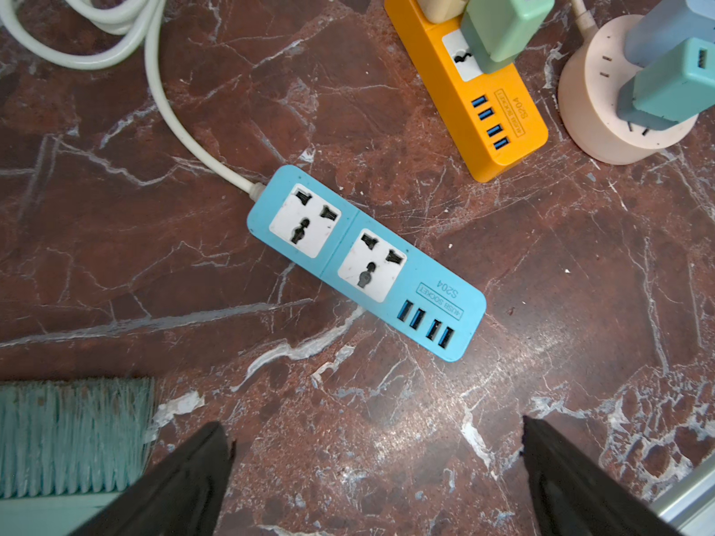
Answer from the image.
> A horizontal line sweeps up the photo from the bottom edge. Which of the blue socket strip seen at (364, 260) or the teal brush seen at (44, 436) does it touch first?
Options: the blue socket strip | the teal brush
the teal brush
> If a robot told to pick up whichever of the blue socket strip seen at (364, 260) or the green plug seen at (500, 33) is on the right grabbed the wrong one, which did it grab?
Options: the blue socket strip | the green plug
the blue socket strip
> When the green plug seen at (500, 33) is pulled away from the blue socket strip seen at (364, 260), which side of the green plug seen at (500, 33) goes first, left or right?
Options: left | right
right
